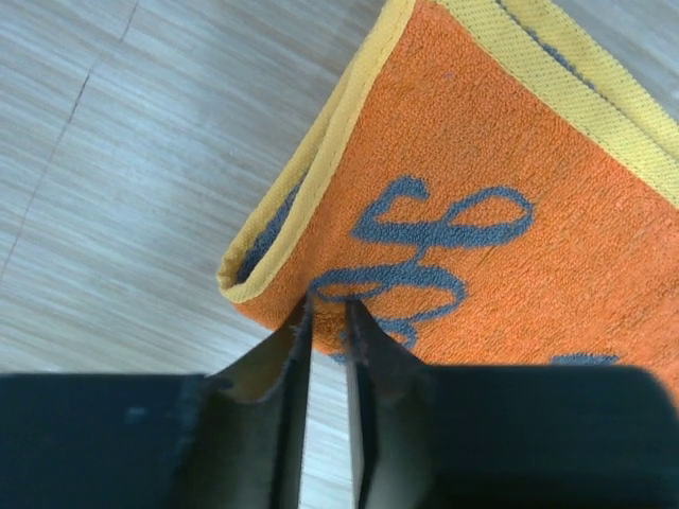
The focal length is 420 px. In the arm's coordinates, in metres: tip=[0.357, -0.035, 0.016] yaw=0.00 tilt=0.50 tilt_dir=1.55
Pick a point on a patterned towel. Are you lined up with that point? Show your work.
Patterned towel: at (480, 186)
Spot straight below the gripper: (331, 307)
Gap right in the picture ≈ 0.047 m
Gap up in the picture ≈ 0.045 m
Picture right, in the arm's axes = (cos(yaw), sin(yaw)) = (cos(0.00), sin(0.00)) = (1.000, 0.000)
Picture up, in the arm's axes = (-sin(yaw), cos(yaw)) = (0.000, 1.000)
Move = gap right * picture right + gap up * picture up = 0.047 * (1.000, 0.000) + 0.045 * (0.000, 1.000) = (0.047, 0.045) m
Goal = tip + move = (0.357, -0.035) + (0.047, 0.045) = (0.404, 0.010) m
Distance to move = sqrt(0.047^2 + 0.045^2) = 0.065 m
Lined up (within 0.02 m)? 0.065 >= 0.02, so no
